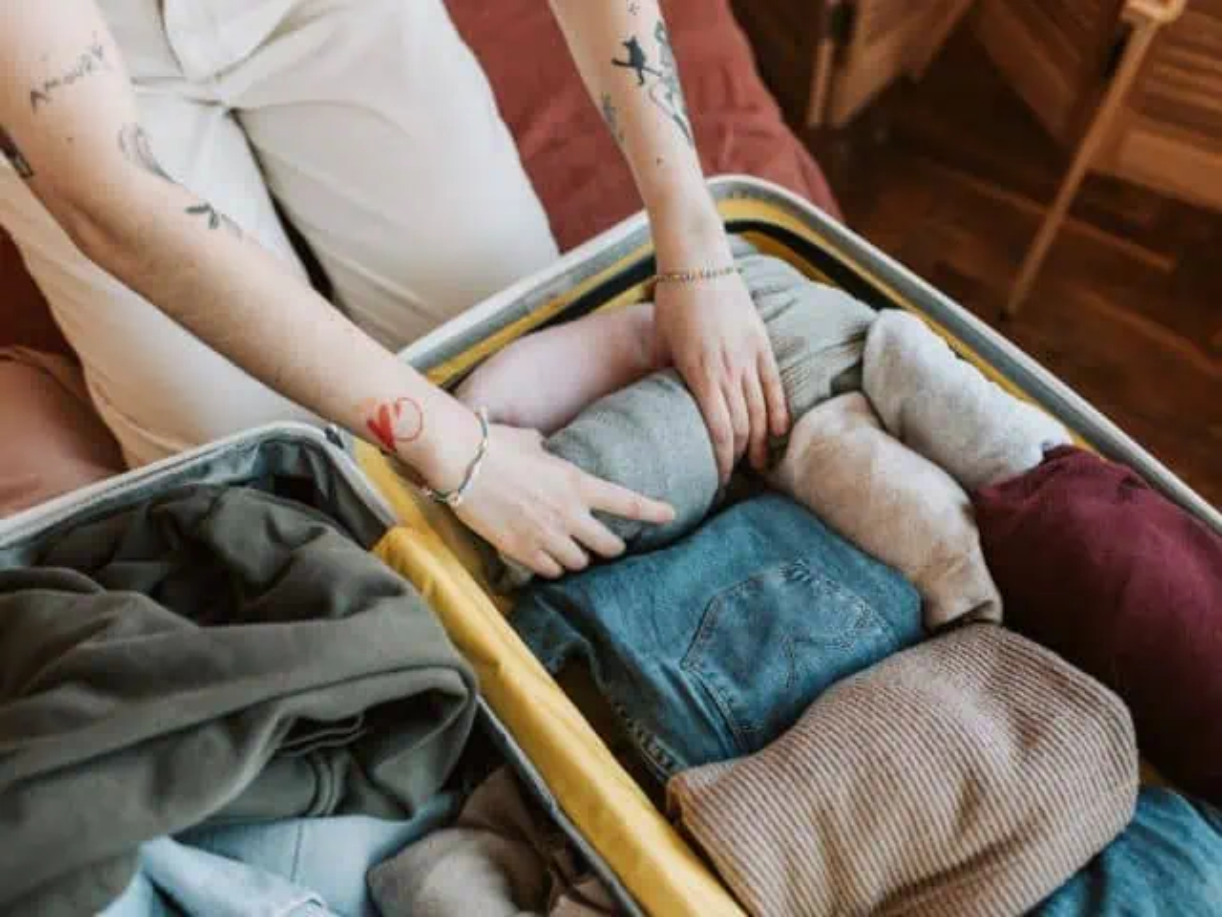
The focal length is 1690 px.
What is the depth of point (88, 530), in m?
0.954
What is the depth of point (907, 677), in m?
0.913
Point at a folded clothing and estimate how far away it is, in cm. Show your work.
Location: (724, 631)
Edges: (545, 665), (915, 593)
Size in the image = √((915 − 545)² + (665 − 593)²) = 377 px
Real size ≈ 21.4 cm
Distance from the camera = focal length × real size ÷ size in the image = 1690 × 21.4 ÷ 377 = 95.9 cm
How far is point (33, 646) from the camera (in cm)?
85.3
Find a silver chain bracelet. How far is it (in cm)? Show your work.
Location: (470, 469)
Edges: (445, 503), (487, 409)
Size in the image = √((487 − 445)² + (503 − 409)²) = 103 px
Real size ≈ 6.1 cm
Distance from the camera = focal length × real size ÷ size in the image = 1690 × 6.1 ÷ 103 = 100.1 cm
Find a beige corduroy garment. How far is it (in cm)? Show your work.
Location: (890, 507)
Edges: (802, 419), (999, 619)
Size in the image = √((999 − 802)² + (619 − 419)²) = 281 px
Real size ≈ 16.5 cm
Distance from the camera = focal length × real size ÷ size in the image = 1690 × 16.5 ÷ 281 = 99.2 cm
